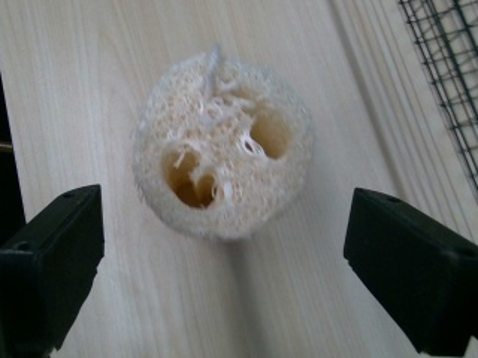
<question>How wide is the sponge from the gripper's point of view?
Options: 58 mm | 32 mm</question>
<answer>58 mm</answer>
<question>What distance separates the basket from the camera?
Options: 178 mm | 111 mm | 287 mm</question>
<answer>178 mm</answer>
<question>What is the distance between the camera and the sponge?
Options: 11 mm | 106 mm | 24 mm | 50 mm</question>
<answer>106 mm</answer>
